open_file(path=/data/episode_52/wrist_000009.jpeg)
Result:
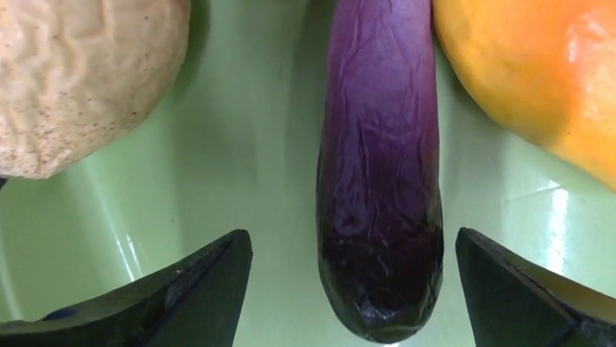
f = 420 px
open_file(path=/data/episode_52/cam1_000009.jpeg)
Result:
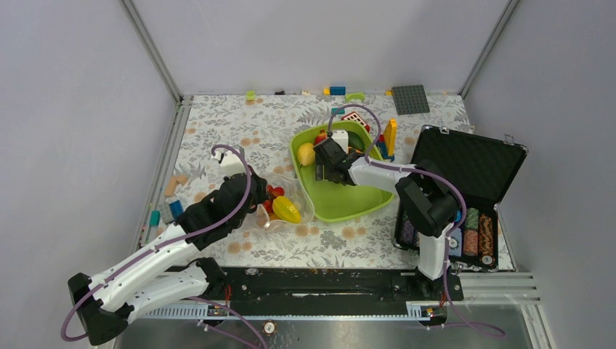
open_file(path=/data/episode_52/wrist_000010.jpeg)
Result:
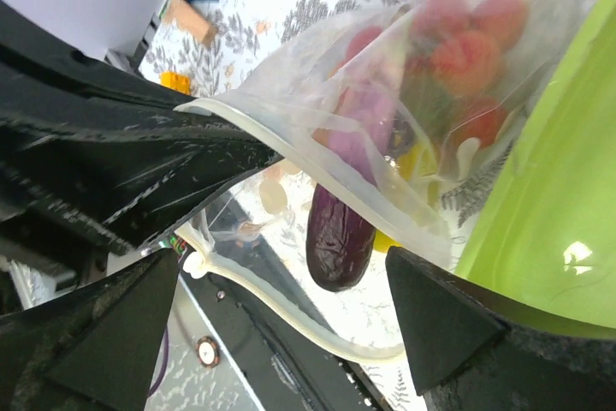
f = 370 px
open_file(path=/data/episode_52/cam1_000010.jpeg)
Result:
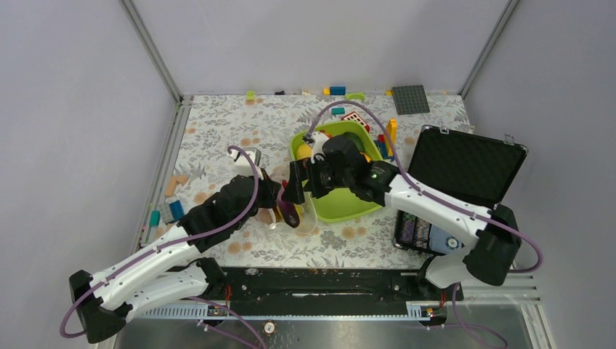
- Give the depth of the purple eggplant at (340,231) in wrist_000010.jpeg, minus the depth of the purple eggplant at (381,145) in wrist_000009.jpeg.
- 2.2 inches
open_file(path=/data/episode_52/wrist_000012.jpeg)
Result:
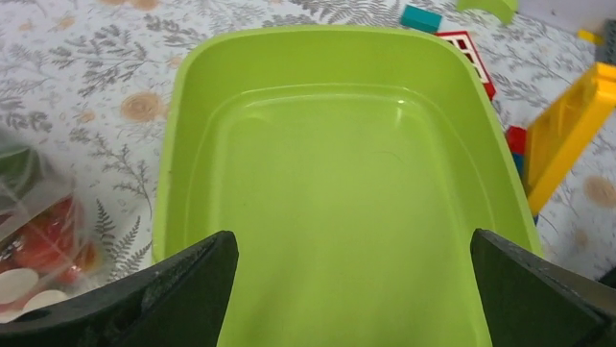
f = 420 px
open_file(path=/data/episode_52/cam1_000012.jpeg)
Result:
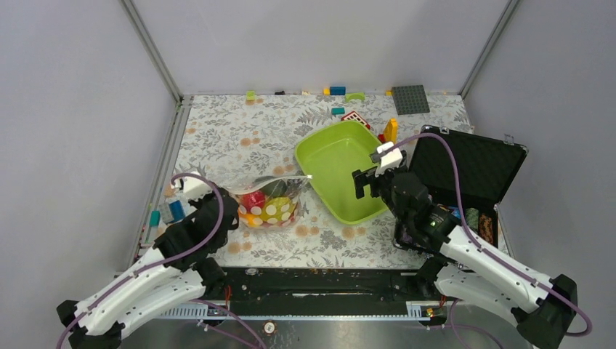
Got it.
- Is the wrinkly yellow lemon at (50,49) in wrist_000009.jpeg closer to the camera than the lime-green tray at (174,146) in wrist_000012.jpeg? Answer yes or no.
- yes
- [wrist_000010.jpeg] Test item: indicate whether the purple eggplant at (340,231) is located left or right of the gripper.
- right
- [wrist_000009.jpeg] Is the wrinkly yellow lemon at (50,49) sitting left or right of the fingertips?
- left
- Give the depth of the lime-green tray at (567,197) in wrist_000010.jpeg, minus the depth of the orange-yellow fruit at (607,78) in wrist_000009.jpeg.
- 5.9 inches
